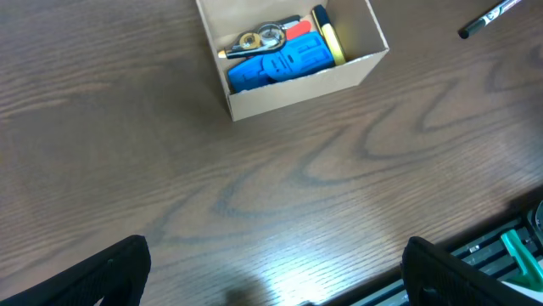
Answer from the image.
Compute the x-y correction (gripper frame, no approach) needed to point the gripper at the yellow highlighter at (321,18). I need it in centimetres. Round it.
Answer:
Right by 7 cm and up by 7 cm.
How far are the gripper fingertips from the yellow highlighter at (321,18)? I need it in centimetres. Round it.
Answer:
Roughly 39 cm.
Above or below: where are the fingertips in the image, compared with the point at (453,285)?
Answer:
Above.
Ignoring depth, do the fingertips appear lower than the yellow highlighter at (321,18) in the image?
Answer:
Yes.
